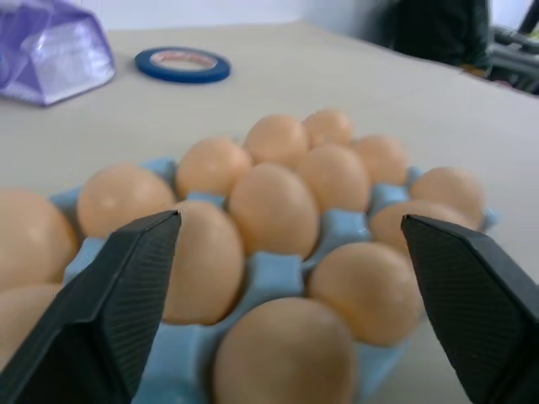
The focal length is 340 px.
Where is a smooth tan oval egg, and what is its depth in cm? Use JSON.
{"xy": [287, 353], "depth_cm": 9.4}
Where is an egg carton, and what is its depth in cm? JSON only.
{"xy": [177, 376], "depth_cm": 10.0}
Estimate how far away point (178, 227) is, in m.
0.103
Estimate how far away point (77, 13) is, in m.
0.312
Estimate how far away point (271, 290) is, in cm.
12.6
